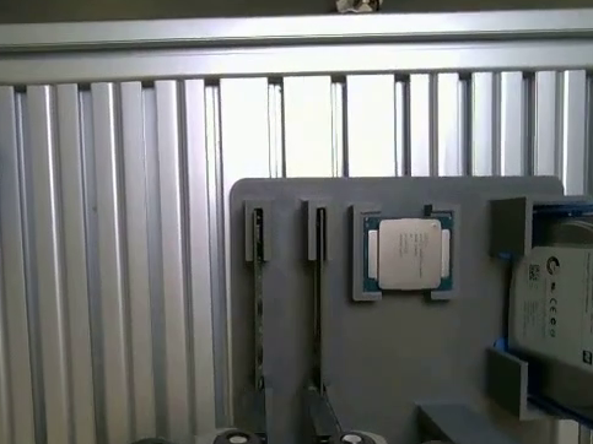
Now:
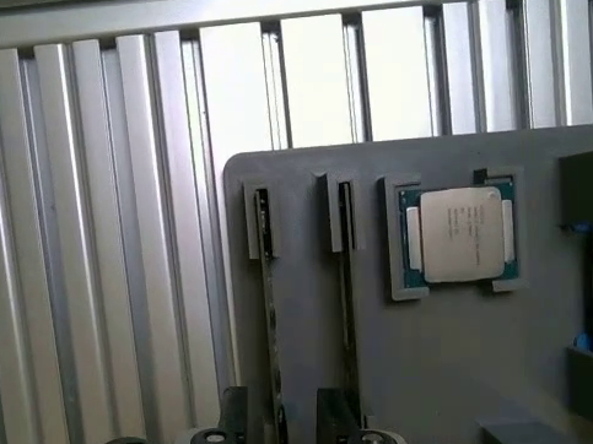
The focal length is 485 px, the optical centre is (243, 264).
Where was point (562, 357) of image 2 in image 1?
[483, 355]
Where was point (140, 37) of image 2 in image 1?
[173, 82]
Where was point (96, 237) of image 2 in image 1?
[127, 235]
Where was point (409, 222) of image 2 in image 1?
[370, 242]
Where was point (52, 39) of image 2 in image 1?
[105, 79]
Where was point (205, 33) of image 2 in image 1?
[224, 82]
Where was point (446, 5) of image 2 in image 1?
[413, 75]
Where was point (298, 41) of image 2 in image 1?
[297, 93]
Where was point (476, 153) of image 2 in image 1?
[426, 192]
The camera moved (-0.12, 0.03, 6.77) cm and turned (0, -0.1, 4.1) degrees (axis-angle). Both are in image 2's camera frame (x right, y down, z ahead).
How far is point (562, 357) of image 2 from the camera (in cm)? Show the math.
Same point in image 1: (483, 355)
Lens distortion: small
With the camera's turn undone = (483, 355) rotated by (0, 0.1, -4.1) degrees = (490, 338)
Disparity in x = 490 − 562 = -72 px
Pixels from centre = 490 − 243 = 247 px
Depth = (focal length × move right − pixels from centre × move ahead) ÷ disparity = (485 × (-0.12) − 247 × 6.77) ÷ (-72) = (-58.2 − 1672.19) ÷ (-72) = -1730.39 ÷ (-72) = 24.0 cm
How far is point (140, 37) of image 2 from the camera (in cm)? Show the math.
Same point in image 1: (173, 82)
Lens distortion: small
With the camera's turn undone = (173, 82) rotated by (0, 0.1, -4.1) degrees = (161, 87)
Disparity in y = 87 − 37 = 50 px
Pixels from centre = 87 − 264 = -177 px
Depth = (focal length × move down − pixels from centre × move ahead) ÷ disparity = (485 × 0.03 − (-177) × 6.77) ÷ 50 = (14.55 − (-1198.29)) ÷ 50 = 1212.84 ÷ 50 = 24.3 cm
